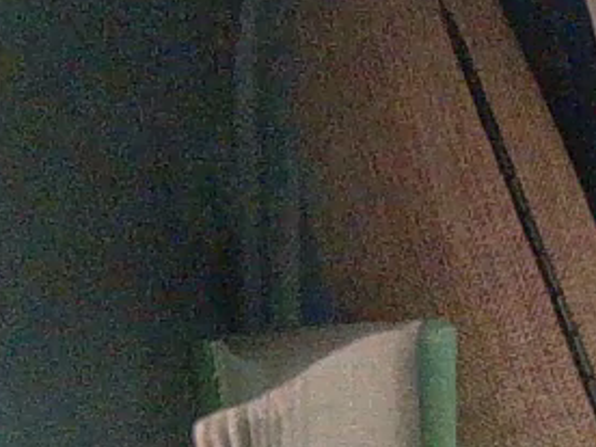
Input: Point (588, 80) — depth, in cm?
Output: 12.9 centimetres
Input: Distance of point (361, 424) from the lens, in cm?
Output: 5.6 centimetres
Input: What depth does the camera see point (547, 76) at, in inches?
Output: 5.5 inches
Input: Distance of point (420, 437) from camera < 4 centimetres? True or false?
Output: false
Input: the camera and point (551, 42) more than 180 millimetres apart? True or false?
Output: false
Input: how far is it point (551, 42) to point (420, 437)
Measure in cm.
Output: 9.4 centimetres
